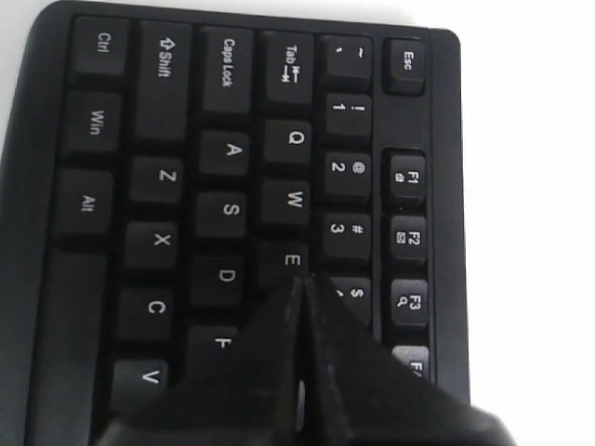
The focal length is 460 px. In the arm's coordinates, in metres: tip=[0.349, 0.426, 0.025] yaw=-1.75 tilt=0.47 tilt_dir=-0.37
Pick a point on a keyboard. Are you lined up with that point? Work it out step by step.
Keyboard: pixel (167, 185)
Going straight down, the gripper lands at: (297, 325)
Gap right in the picture ≈ -0.039 m
Gap up in the picture ≈ 0.040 m
Picture right, in the arm's axes = (cos(yaw), sin(yaw)) = (cos(-1.75), sin(-1.75)) = (-0.178, -0.984)
Picture up, in the arm's axes = (-sin(yaw), cos(yaw)) = (0.984, -0.178)
Move = gap right · picture right + gap up · picture up = -0.039 · (-0.178, -0.984) + 0.040 · (0.984, -0.178) = (0.046, 0.031) m
New position = tip + move = (0.349, 0.426) + (0.046, 0.031) = (0.395, 0.457) m
Distance to move = √(0.046² + 0.031²) = 0.055 m
Lined up (within 0.02 m)? 0.055 ≥ 0.02, so no
